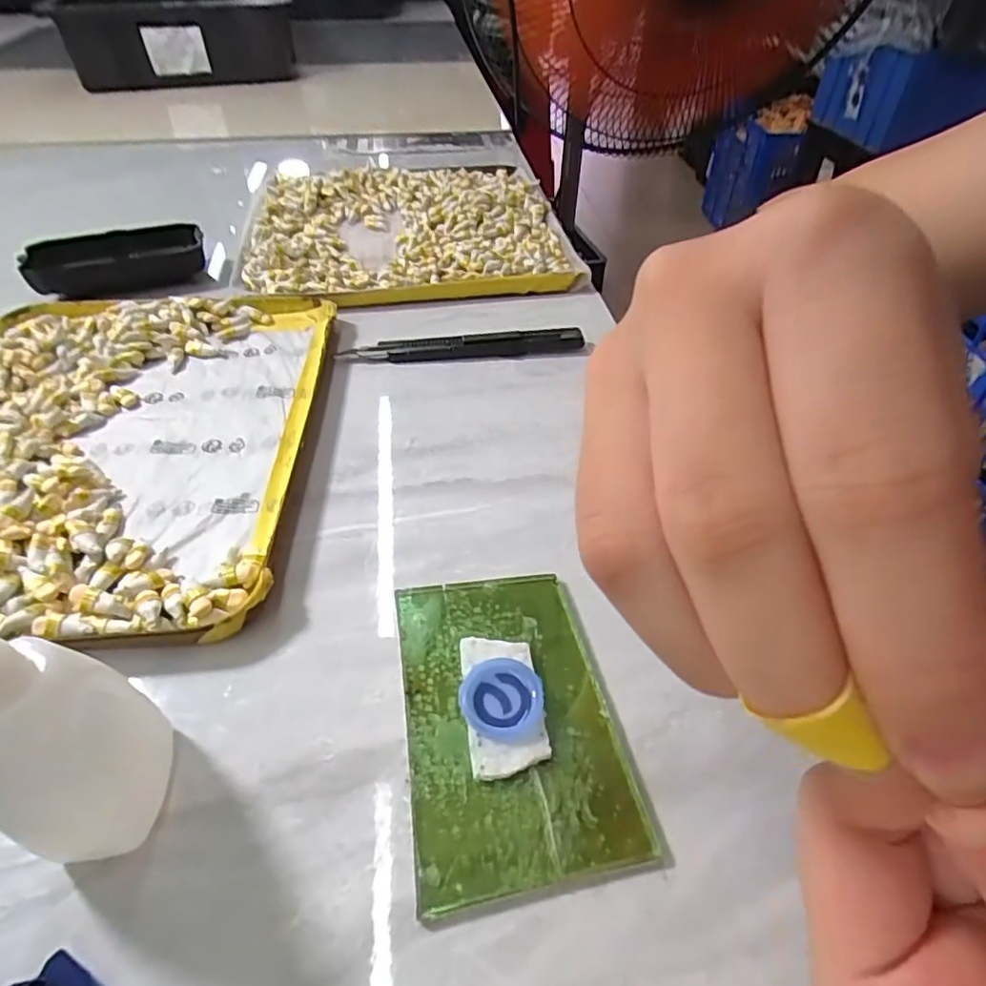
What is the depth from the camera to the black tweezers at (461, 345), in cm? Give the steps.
Edges: (336, 354), (586, 340)
True size across the view ≈ 14.9 cm
Apparent size = sqrt((586 - 336)^2 + (354 - 340)^2) = 250 px
Focal length ≈ 590 px
Distance = focal length * true size / apparent size = 590 * 14.9 / 250 = 35.2 cm
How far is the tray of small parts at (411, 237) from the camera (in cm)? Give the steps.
Edges: (238, 268), (581, 268)
True size across the view ≈ 26.7 cm
Apparent size = 581 - 238 = 343 px
Distance = focal length * true size / apparent size = 590 * 26.7 / 343 = 45.9 cm
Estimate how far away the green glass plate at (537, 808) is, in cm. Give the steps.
Edges: (470, 582), (546, 895)
True size across the view ≈ 10.8 cm
Apparent size = sqrt((546 - 470)^2 + (895 - 582)^2) = 322 px
Distance = focal length * true size / apparent size = 590 * 10.8 / 322 = 19.8 cm
